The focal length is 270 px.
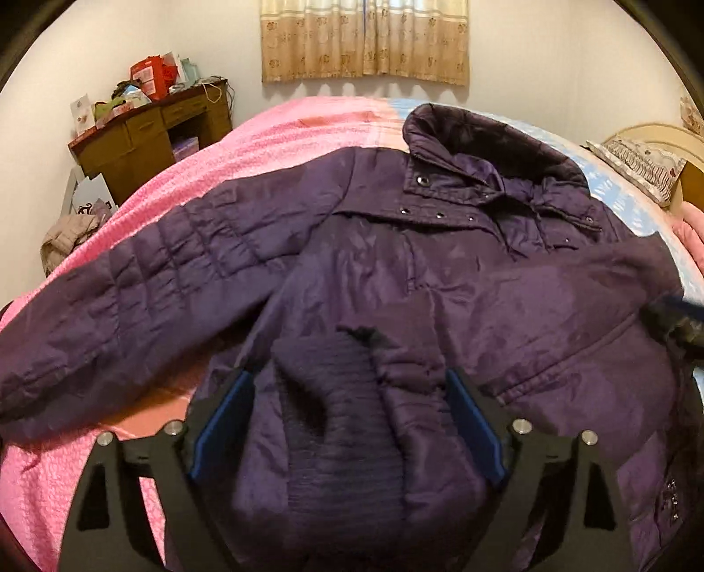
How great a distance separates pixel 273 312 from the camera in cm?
13.0

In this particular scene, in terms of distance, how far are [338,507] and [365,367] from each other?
54mm

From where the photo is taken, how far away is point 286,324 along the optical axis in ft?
0.425

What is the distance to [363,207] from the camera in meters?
0.200

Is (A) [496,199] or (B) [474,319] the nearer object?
(B) [474,319]

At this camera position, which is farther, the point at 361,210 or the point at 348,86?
the point at 348,86

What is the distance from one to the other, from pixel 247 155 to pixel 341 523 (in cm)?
40.6

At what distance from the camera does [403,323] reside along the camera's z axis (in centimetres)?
12.1

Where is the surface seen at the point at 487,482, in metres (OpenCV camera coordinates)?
(0.043, 0.054, 0.061)

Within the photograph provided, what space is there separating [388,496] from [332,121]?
0.613 meters

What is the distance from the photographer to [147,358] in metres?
0.119

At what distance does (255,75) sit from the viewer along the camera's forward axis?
1415 millimetres

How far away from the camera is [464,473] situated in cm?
6.9

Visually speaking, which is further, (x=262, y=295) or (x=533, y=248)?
(x=533, y=248)

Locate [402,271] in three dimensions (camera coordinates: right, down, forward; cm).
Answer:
(3.3, -1.8, 15.3)

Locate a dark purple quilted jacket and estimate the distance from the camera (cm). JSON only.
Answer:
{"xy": [440, 282], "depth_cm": 15.1}

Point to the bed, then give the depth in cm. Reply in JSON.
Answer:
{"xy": [273, 132], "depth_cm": 41.7}

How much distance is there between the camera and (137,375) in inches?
4.59

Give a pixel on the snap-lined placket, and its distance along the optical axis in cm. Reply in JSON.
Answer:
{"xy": [440, 216], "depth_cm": 20.5}

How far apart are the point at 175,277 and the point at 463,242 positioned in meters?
0.193

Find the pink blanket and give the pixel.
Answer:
(44,475)
